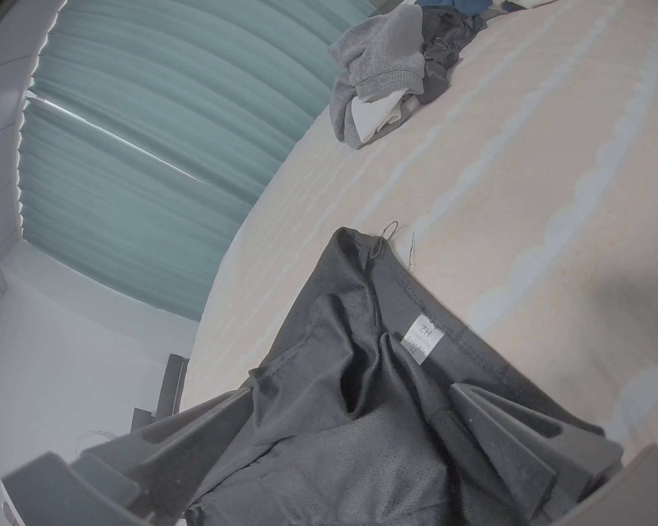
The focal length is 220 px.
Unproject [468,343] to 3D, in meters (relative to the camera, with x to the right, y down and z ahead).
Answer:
(0.068, 0.039, 0.089)

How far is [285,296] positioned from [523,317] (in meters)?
0.258

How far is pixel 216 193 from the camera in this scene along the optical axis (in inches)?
59.20

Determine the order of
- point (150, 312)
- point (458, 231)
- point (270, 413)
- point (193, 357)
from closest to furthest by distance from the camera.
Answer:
point (458, 231)
point (270, 413)
point (193, 357)
point (150, 312)

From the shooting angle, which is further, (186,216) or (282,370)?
(186,216)

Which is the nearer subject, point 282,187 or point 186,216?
point 282,187

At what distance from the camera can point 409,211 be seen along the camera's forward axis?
0.165m

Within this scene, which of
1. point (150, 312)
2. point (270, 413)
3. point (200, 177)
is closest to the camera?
point (270, 413)

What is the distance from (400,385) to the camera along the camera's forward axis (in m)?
0.094

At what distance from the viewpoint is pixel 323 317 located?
15.6 cm

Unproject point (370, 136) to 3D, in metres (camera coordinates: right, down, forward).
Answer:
(0.054, -0.174, 0.273)

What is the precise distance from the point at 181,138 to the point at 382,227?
1.677 m

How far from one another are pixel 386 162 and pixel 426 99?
10.1 cm

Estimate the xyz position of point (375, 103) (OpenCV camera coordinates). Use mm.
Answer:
(55, -203, 239)

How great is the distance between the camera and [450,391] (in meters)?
0.075

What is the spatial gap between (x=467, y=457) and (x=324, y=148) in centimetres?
56.9

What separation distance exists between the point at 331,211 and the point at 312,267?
0.263 ft

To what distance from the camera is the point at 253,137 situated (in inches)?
51.70

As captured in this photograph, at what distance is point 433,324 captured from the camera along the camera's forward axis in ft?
0.351

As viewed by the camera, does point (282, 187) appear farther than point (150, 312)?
No

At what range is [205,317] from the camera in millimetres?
963

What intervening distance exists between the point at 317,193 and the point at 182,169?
4.976 feet

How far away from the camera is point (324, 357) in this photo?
14.3 cm
